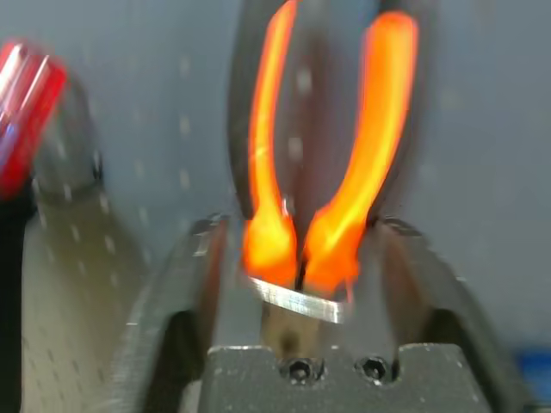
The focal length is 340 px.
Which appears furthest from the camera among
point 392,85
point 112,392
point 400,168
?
point 400,168

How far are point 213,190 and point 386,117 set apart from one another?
8.4cm

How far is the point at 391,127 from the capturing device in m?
0.107

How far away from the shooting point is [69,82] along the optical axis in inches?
6.45

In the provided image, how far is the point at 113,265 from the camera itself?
20.3cm

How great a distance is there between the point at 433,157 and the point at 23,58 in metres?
0.166

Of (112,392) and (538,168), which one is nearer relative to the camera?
(112,392)

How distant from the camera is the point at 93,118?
6.64 inches

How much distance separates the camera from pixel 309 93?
0.129 metres

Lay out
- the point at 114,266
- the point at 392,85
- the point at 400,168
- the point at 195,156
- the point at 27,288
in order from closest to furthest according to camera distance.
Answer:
the point at 392,85 < the point at 400,168 < the point at 195,156 < the point at 114,266 < the point at 27,288

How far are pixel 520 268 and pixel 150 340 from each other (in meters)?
0.128

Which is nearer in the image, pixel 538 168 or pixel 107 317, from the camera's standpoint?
pixel 538 168

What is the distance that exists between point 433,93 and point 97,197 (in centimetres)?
16.9

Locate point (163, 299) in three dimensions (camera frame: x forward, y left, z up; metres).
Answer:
(0.090, 0.029, -0.026)

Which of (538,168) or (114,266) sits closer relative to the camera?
(538,168)

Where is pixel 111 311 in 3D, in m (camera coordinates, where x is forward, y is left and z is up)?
(0.219, 0.103, -0.070)

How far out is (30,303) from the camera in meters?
0.251

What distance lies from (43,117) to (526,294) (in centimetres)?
20.7

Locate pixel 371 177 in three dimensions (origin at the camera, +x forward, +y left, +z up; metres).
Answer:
(0.116, -0.034, 0.008)

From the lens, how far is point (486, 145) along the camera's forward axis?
11.5 cm

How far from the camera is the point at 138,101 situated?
0.157 m

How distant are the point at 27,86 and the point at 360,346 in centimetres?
18.5

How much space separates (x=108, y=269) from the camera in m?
0.206
